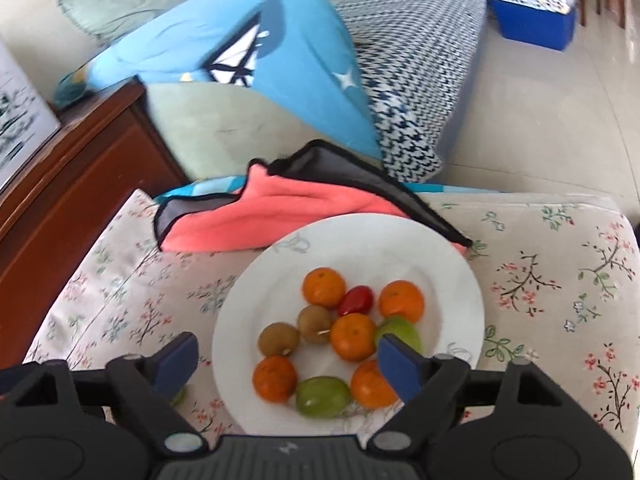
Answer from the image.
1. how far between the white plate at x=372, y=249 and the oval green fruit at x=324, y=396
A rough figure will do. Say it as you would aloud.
One hundred thirty-one millimetres.
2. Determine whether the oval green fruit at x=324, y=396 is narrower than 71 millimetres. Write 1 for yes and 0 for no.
1
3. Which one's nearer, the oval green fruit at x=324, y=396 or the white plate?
The oval green fruit.
